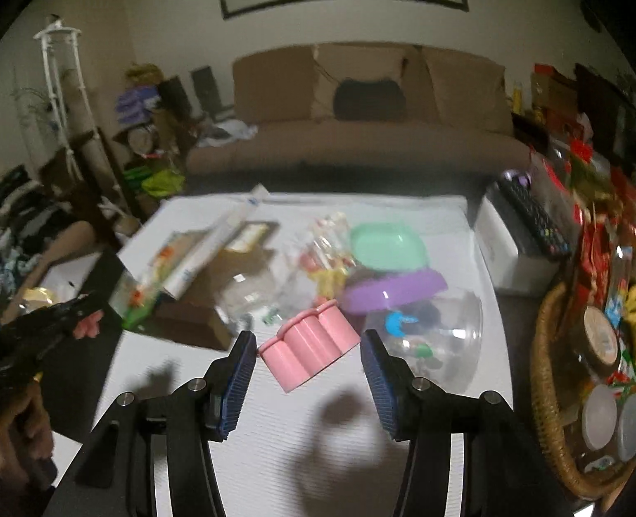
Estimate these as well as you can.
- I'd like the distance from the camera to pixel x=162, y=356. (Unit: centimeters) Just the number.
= 30.9
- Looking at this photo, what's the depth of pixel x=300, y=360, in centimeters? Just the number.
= 13.3
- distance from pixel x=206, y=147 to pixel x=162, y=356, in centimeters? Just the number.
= 111.8
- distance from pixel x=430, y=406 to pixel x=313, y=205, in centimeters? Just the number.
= 52.6
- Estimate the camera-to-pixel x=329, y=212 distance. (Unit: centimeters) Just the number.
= 53.4
